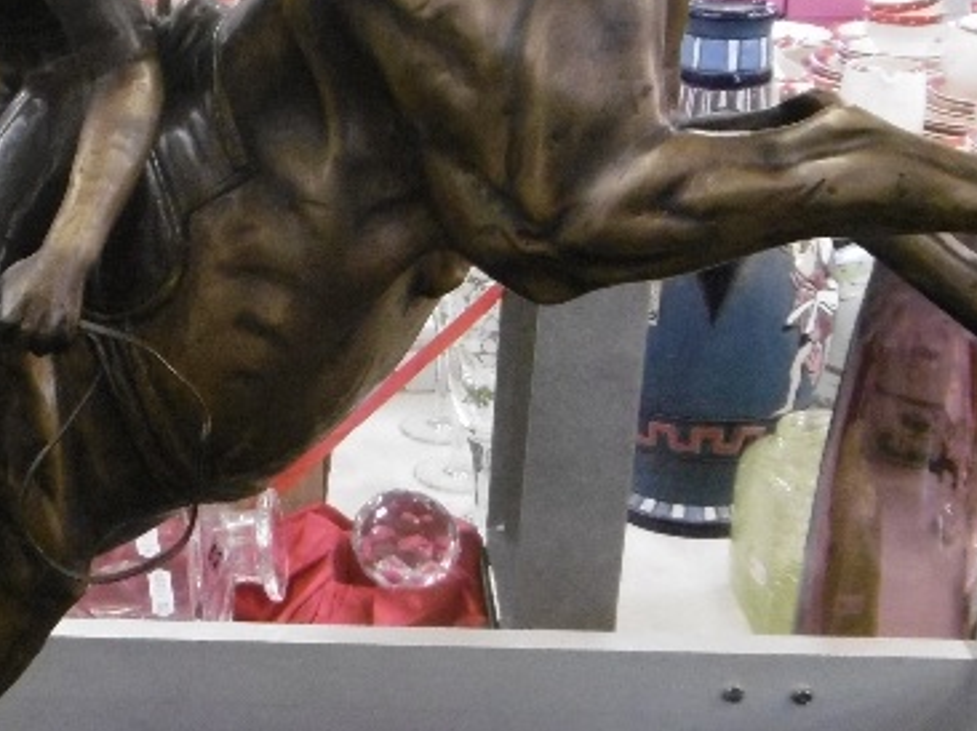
Please tell me the depth of the blue vase @ (722, 313) as seen from the camera. Use meters. Leave out the unit.
1.40

Out of the bronze horse and the pink glass vase @ (903, 478), which one is the farther away?
pink glass vase

Is the camera closer to the point at (666, 708) than to the point at (172, 462)? Answer yes or no.
no

Depth of the point at (407, 668) from the viewer in meters? Leave out the unit.
1.21

